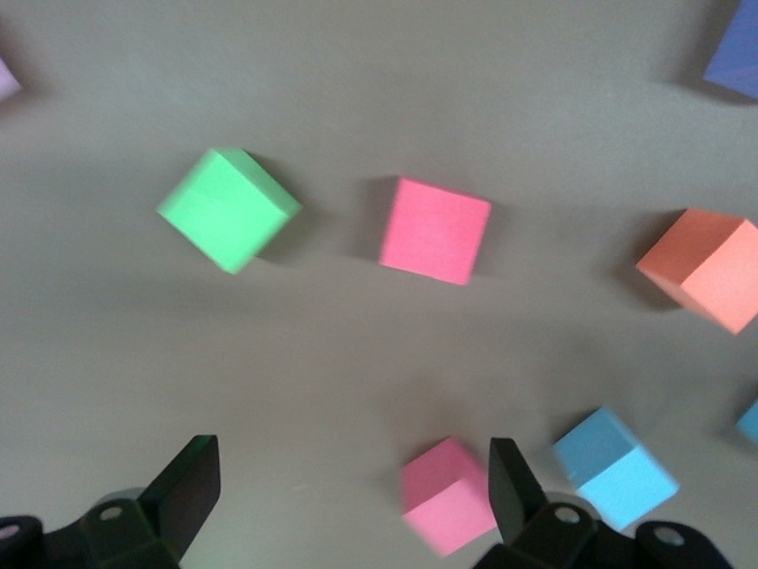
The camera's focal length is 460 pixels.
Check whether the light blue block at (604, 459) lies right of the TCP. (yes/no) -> Yes
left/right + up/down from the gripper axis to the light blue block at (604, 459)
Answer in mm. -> Right 192 mm / down 95 mm
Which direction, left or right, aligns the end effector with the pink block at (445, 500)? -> Right
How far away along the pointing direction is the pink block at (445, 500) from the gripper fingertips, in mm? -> About 208 mm
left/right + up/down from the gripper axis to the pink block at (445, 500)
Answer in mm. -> Right 63 mm / down 133 mm
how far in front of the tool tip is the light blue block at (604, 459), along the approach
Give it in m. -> About 0.202 m
